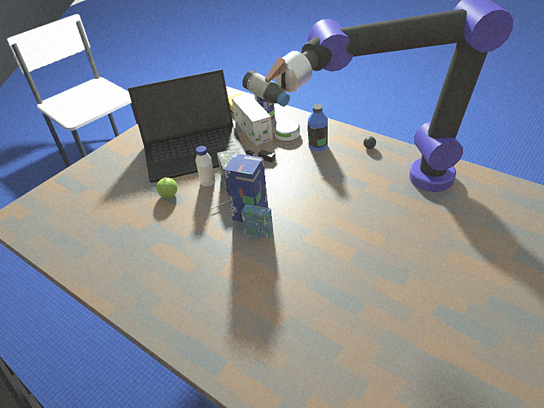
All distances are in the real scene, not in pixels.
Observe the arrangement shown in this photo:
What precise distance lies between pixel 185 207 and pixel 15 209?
20.25 inches

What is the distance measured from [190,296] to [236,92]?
96.8cm

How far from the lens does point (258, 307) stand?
108.3 cm

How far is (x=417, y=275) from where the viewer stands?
1.117 meters

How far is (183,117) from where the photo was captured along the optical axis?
1.591 metres

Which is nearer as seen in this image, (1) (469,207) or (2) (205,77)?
(1) (469,207)

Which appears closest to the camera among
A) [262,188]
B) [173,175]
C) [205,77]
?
[262,188]

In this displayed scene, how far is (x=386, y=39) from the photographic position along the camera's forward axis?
1126 mm

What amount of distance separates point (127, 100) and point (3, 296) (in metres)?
1.220

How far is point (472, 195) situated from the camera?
1309 millimetres

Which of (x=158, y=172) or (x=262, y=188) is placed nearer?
(x=262, y=188)

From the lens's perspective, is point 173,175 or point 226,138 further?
point 226,138

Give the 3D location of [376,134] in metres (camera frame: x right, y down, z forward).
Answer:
(0.342, -0.226, 1.558)

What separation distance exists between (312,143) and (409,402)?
0.839 m

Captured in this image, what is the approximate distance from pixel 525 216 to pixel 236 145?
2.837ft

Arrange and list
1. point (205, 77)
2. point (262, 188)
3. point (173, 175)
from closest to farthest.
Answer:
point (262, 188)
point (173, 175)
point (205, 77)

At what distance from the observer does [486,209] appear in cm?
126.4

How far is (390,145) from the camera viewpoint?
150.7cm

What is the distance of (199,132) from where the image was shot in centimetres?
162.2

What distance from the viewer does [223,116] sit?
162.4cm

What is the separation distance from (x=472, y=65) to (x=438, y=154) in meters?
0.239

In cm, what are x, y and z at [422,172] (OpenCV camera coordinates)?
(42.6, -8.9, 134.2)

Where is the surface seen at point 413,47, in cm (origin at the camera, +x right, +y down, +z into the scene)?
(33.7, -37.3, 113.0)
